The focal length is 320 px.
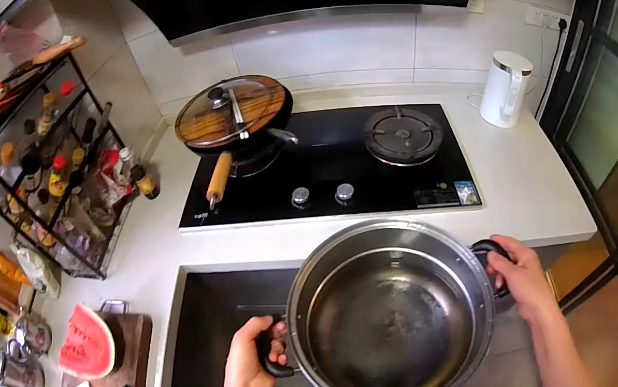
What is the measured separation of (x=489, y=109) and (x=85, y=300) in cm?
134.9

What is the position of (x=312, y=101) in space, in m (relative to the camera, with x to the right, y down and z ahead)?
(0.008, -0.329, 1.116)

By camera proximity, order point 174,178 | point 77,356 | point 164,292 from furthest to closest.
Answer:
1. point 174,178
2. point 164,292
3. point 77,356

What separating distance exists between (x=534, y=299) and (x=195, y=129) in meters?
0.799

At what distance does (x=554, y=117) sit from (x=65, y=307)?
1.825 meters

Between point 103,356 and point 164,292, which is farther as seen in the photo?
point 164,292

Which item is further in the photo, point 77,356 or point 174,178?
point 174,178

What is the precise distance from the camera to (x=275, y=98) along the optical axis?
812 mm

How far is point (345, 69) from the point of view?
3.416 ft

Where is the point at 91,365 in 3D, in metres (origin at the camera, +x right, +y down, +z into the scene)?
(-0.481, 0.345, 0.492)

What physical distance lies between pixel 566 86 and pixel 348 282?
1110mm

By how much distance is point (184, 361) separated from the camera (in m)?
0.946

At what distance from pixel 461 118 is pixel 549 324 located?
0.820m

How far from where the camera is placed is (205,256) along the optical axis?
0.755 m

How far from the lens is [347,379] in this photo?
427 mm

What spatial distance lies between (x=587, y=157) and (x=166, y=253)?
148.4 cm

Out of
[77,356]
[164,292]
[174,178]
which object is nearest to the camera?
[77,356]

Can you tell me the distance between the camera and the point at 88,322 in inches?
21.61

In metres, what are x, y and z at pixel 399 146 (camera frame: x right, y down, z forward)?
(0.241, -0.129, 0.832)

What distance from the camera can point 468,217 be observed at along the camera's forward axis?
0.700 metres

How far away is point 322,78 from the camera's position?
1.070 m

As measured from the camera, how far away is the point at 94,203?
0.798m
